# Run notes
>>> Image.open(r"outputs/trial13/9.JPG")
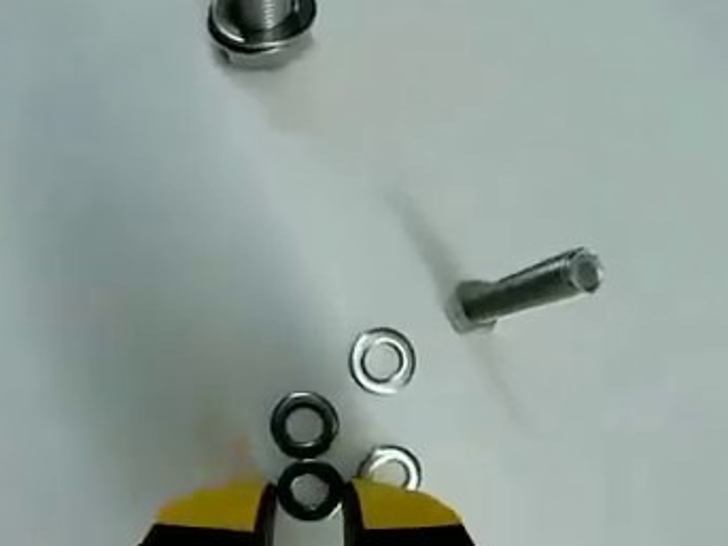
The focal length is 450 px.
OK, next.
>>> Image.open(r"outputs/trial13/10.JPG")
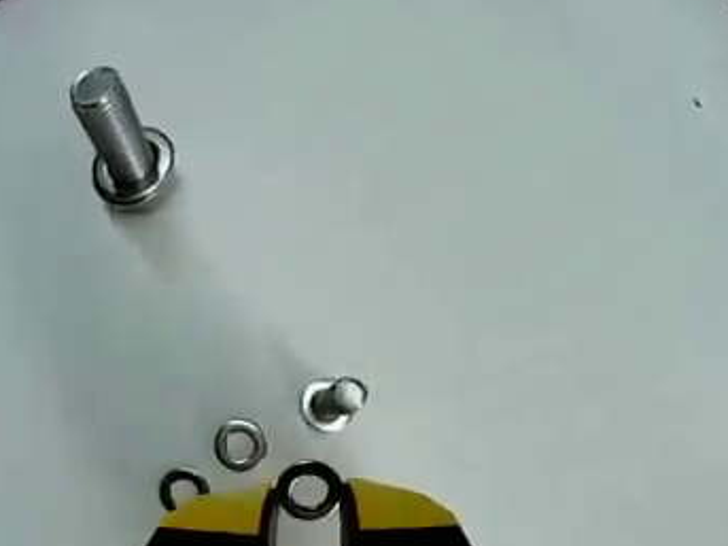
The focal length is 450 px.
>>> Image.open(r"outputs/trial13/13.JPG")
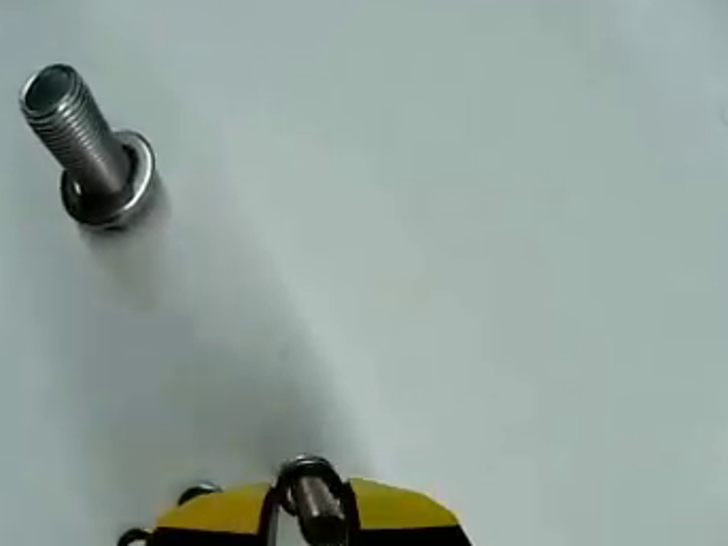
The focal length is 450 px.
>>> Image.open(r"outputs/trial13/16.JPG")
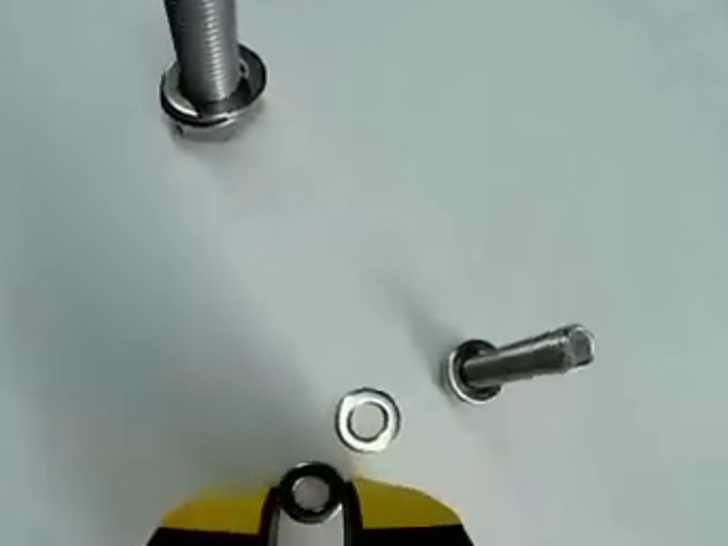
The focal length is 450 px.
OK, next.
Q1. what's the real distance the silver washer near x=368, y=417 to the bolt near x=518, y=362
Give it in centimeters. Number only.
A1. 4.9

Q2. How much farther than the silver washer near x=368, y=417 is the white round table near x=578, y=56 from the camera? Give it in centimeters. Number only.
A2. 7.1

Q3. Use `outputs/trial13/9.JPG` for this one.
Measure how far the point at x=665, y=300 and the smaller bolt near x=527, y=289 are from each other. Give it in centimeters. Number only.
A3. 10.0

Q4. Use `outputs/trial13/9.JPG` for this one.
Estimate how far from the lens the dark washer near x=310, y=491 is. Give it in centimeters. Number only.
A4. 11.8

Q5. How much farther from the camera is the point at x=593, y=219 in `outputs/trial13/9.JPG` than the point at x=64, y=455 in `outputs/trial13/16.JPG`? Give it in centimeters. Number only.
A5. 4.4

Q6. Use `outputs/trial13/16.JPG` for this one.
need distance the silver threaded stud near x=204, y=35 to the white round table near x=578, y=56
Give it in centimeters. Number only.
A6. 19.0

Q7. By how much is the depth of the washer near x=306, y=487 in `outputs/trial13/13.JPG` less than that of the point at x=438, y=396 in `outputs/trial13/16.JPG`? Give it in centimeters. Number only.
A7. 2.1

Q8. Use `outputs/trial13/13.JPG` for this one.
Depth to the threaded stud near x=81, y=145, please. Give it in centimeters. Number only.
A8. 10.4

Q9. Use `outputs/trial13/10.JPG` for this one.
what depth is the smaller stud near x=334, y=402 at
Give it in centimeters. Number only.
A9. 16.1

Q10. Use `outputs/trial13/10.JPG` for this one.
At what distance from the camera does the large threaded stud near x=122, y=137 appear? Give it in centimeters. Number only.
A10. 13.7

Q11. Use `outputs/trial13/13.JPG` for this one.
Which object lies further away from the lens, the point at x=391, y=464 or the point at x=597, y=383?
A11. point at x=597, y=383

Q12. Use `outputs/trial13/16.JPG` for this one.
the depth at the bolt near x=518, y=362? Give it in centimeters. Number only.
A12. 10.1

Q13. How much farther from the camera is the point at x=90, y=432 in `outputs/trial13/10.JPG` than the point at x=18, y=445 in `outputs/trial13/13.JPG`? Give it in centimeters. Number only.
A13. 2.5

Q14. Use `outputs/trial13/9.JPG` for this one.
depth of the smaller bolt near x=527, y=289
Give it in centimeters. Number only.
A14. 9.7

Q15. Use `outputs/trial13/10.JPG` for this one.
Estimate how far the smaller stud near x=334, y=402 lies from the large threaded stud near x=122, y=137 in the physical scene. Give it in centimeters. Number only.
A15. 12.4

